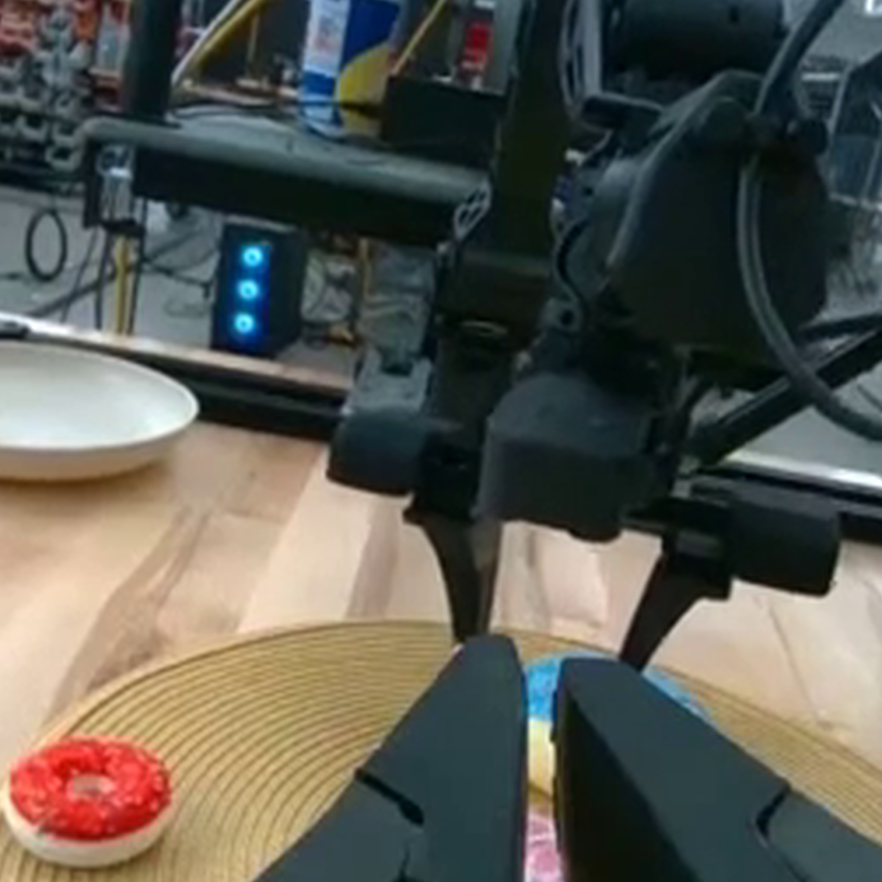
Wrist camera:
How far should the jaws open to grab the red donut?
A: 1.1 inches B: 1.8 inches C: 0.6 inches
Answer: B
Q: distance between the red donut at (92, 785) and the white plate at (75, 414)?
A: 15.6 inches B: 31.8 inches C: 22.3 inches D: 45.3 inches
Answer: A
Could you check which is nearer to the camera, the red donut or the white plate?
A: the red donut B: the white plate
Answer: A
